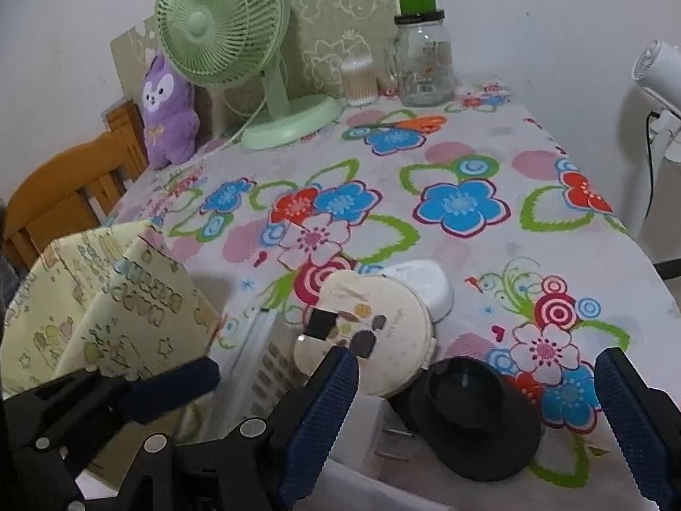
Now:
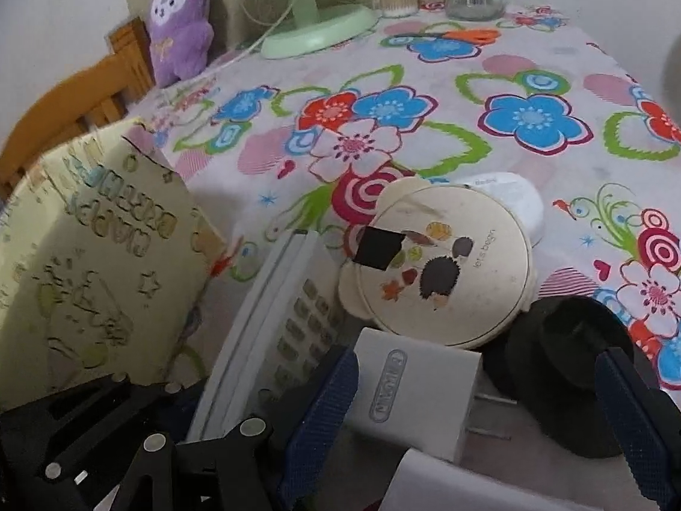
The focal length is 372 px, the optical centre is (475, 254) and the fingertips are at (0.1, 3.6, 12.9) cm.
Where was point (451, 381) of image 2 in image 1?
[362, 418]
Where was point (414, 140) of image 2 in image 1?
[360, 232]
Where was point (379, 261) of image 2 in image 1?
[321, 333]
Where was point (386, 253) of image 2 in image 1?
[325, 327]
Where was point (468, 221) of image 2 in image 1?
[383, 302]
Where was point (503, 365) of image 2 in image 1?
[408, 408]
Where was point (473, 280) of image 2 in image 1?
[386, 346]
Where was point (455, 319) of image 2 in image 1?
[373, 375]
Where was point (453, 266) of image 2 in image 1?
[372, 336]
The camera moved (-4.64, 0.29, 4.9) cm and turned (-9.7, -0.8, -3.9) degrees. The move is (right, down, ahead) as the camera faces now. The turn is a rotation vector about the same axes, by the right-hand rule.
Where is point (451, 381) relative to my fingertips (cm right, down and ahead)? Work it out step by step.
Match in image 1: (362, 418)
Lens distortion: too large to triangulate
Depth by eye ~ 11.7 cm
Right of the camera ~ -0.8 cm
Down from the camera ~ 4.2 cm
Offset = (right, down, depth) - fingertips = (-0.8, 4.2, 11.7) - (0.1, 3.6, 12.9) = (-0.9, 0.6, -1.2) cm
Would closing now pinch that exact spot? yes
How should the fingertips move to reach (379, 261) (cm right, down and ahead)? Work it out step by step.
Match in image 1: (321, 333)
Lens distortion: too large to triangulate
Depth by eye ~ 15.2 cm
Right of the camera = (x - centre x) * depth / focal length = (379 - 475) * 15.2 / 372 = -3.9 cm
Down from the camera = (y - centre y) * depth / focal length = (261 - 254) * 15.2 / 372 = 0.3 cm
Offset = (right, down, depth) - fingertips = (-3.9, 0.3, 15.2) - (0.1, 3.6, 12.9) = (-4.0, -3.3, 2.3) cm
Would closing now pinch that exact spot? no
